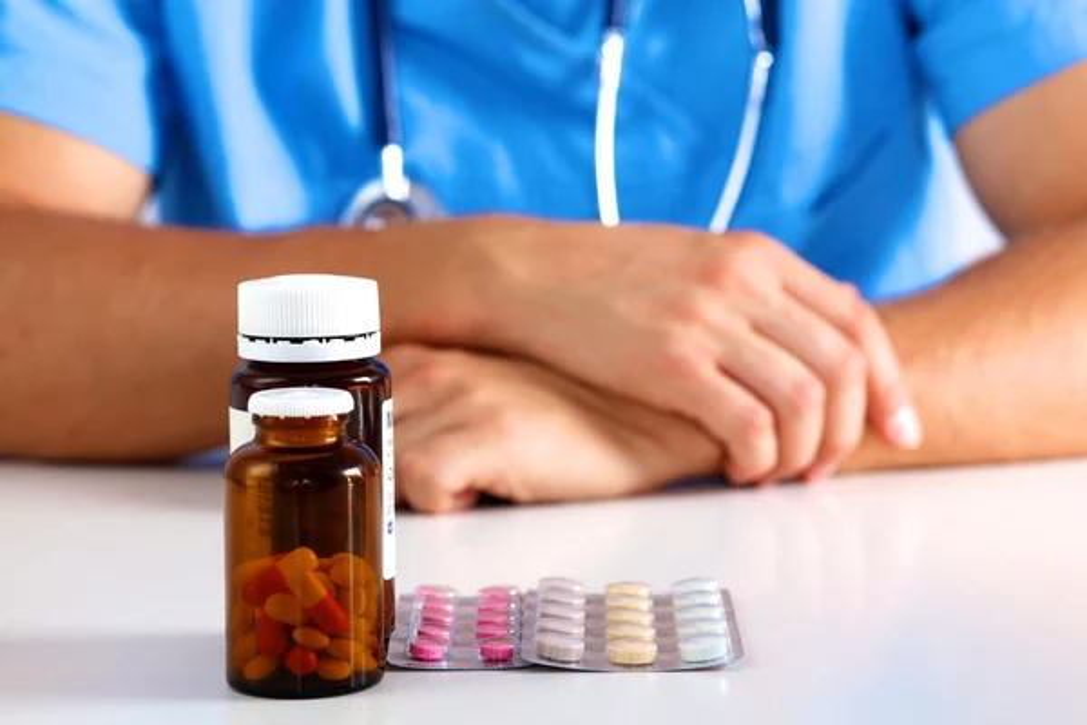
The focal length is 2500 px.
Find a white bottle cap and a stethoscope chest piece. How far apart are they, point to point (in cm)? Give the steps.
White bottle cap: at (308, 319), depth ≈ 73.4 cm
Stethoscope chest piece: at (390, 205), depth ≈ 121.7 cm
Difference in the image plane ≈ 6.4 cm
Depth difference = 121.7 − 73.4 = 48.3 cm
Straight-line distance = √(difference in the image plane² + depth difference²) = √(6.4² + 48.3²) = 48.7 cm
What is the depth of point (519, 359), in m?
1.018
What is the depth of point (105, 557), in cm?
89.9
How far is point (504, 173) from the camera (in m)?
1.236
